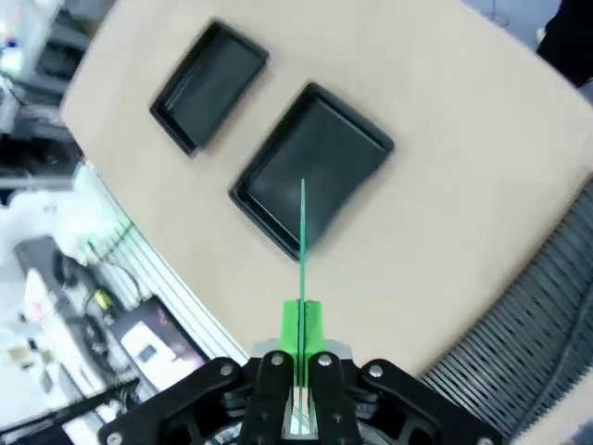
**Quick question, how long is the tray seen at <321, 143>? No need to be exact.**
19cm

**Edge to edge, how wide is the tray seen at <321, 143>? No need to be exact.**
13cm

**distance camera the tray seen at <321, 143>
No need to be exact.**
42cm

